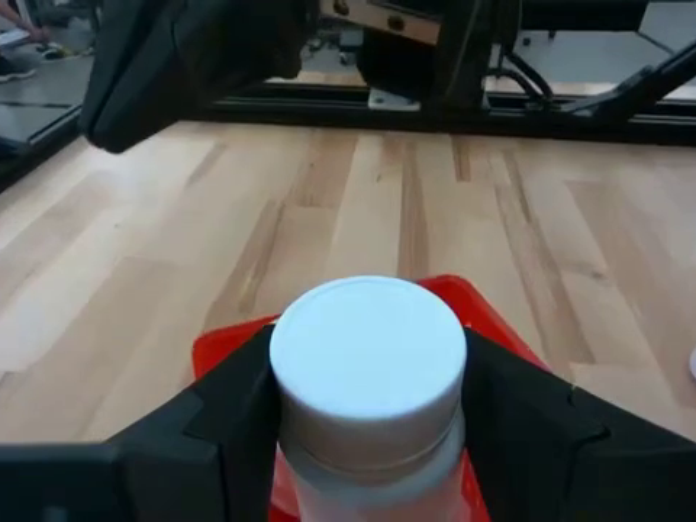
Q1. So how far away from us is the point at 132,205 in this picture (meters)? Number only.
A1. 0.347

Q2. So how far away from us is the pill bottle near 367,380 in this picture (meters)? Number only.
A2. 0.078

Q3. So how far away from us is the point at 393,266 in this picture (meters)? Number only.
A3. 0.296

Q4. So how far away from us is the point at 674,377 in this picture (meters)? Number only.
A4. 0.232

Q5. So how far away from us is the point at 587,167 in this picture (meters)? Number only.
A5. 0.407

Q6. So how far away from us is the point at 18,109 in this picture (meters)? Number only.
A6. 2.679

